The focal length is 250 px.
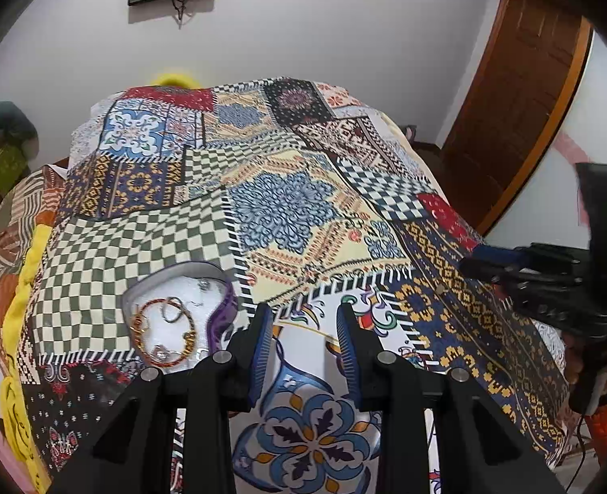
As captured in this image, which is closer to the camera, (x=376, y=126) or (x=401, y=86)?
(x=376, y=126)

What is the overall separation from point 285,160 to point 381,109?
4.933 ft

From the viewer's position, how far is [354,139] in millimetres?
523

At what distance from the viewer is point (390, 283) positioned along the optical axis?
0.695 feet

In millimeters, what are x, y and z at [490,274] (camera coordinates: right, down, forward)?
(148, 21, 153)

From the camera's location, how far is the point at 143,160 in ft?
1.08

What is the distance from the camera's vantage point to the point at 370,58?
3.655 ft

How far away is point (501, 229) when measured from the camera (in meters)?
0.94

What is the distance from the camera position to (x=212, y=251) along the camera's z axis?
230mm

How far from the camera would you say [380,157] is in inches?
19.29

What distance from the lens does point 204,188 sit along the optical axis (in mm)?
321

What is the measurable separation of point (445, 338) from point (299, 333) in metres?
0.12

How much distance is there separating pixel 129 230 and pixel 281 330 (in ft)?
0.71

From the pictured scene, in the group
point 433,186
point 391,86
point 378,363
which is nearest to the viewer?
point 378,363

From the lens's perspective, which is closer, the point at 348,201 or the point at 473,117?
the point at 348,201

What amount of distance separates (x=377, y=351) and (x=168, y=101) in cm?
61.1

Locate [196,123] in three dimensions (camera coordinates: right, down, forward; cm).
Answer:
(-22.8, -26.4, 44.3)

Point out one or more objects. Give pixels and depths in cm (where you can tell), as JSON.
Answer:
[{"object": "yellow cloth", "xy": [24, 278]}, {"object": "smaller thin ring", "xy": [172, 308]}, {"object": "patchwork bedspread", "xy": [289, 215], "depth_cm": 27.0}]
